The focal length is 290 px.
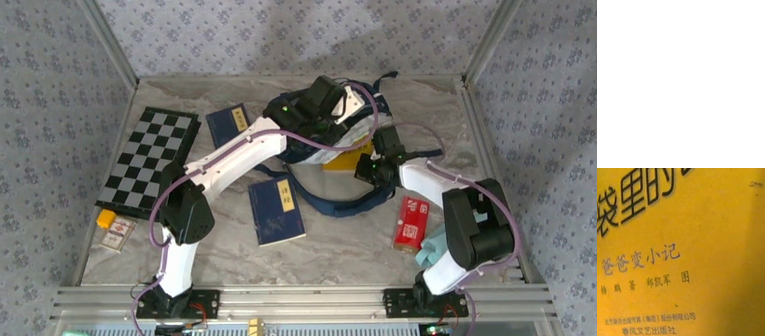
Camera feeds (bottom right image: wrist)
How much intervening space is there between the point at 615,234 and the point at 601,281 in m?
0.022

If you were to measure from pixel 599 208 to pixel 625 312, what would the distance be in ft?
0.145

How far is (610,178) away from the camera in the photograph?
0.403 ft

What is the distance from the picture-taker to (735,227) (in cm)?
8.1

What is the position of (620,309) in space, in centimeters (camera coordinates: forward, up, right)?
(11.9, -2.3, -2.3)

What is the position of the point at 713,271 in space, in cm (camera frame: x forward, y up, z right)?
(8.7, -0.6, 1.0)

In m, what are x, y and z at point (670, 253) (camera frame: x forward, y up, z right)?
(0.099, -0.001, -0.003)

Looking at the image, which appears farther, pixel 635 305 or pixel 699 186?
pixel 635 305

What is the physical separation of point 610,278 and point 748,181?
2.80 inches

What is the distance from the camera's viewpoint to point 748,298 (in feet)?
0.257

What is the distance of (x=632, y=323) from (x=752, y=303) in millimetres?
55

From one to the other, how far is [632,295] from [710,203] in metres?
0.049

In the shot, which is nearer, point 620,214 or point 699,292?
point 699,292

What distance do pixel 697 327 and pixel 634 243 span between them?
0.041 m

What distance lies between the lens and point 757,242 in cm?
7.6

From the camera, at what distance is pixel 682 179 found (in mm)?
95

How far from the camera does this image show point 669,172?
0.100m

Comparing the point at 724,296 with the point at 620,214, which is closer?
the point at 724,296

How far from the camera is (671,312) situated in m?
0.099

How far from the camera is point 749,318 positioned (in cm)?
7.8

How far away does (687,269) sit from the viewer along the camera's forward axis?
9.4cm
